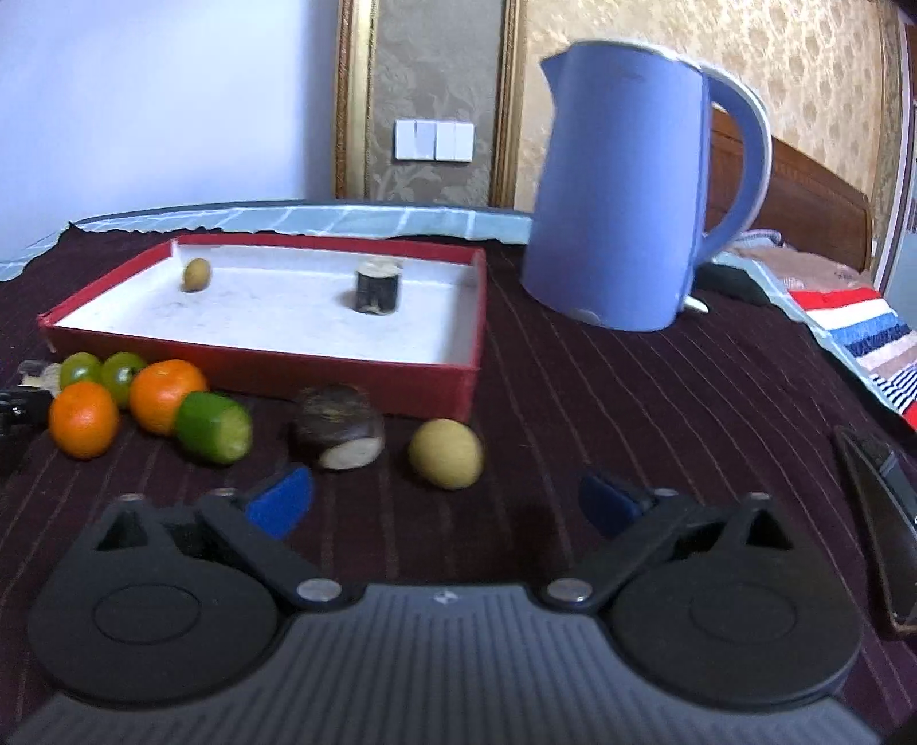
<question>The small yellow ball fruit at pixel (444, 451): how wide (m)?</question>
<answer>0.033 metres</answer>
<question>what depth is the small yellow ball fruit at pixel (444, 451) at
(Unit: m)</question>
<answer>0.173 metres</answer>
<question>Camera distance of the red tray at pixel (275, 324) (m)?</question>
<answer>0.288 metres</answer>
